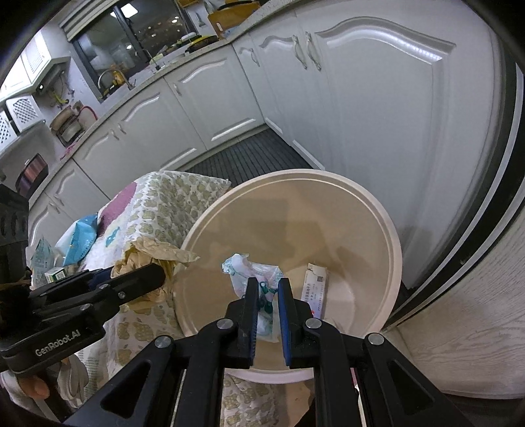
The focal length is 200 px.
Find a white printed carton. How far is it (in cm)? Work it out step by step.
Location: (315, 289)
Edge pixels: (302, 289), (326, 292)
Size in pixels = √((326 − 302)² + (292 − 289)²) = 24 px
True size ≈ 5.1 cm
Distance = focal length × true size ÷ size in pixels = 200 × 5.1 ÷ 24 = 42.5 cm
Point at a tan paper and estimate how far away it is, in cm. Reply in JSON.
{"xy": [157, 255], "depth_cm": 13.6}
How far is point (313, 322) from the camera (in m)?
0.079
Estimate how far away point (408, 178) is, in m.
0.305
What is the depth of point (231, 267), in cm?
13.8
